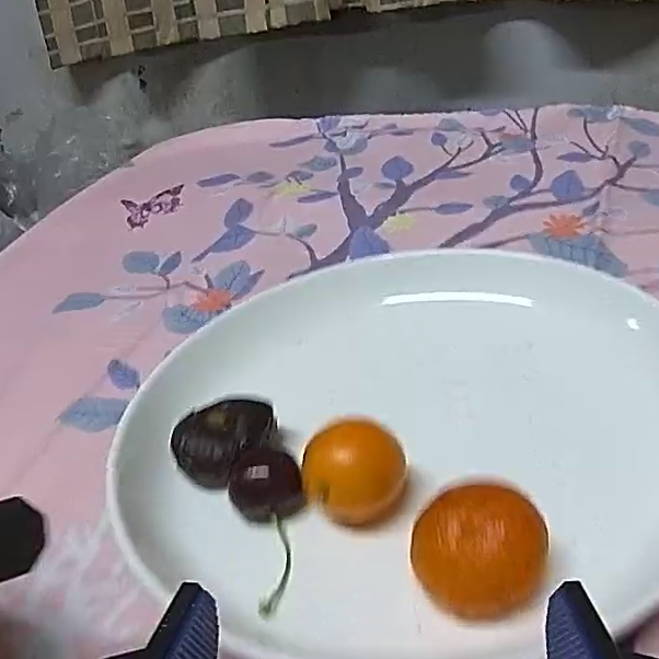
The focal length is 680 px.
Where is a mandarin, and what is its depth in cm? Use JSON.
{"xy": [480, 541], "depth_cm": 20.0}
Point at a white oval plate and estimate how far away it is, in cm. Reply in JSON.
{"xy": [546, 378], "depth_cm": 30.5}
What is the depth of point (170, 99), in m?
1.157
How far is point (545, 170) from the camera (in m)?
0.475
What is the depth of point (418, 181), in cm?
49.8
